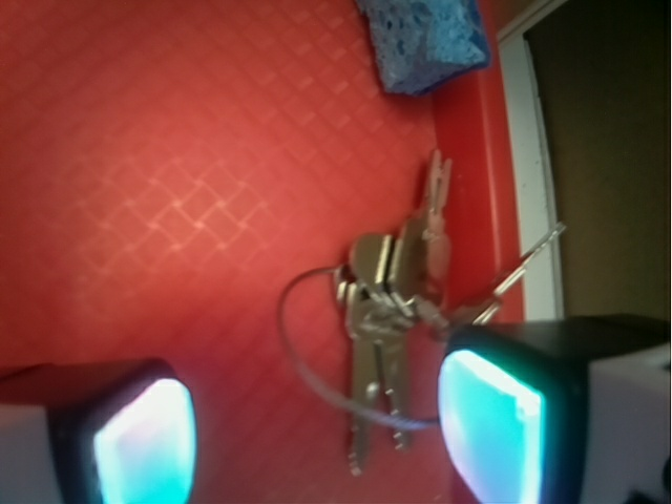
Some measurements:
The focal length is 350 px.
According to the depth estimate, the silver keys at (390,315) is 10.6 cm from the camera.
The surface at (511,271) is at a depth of 10.4 cm.
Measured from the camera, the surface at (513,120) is 14.0 cm away.
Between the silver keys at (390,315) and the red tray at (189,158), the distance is 7.4 cm.
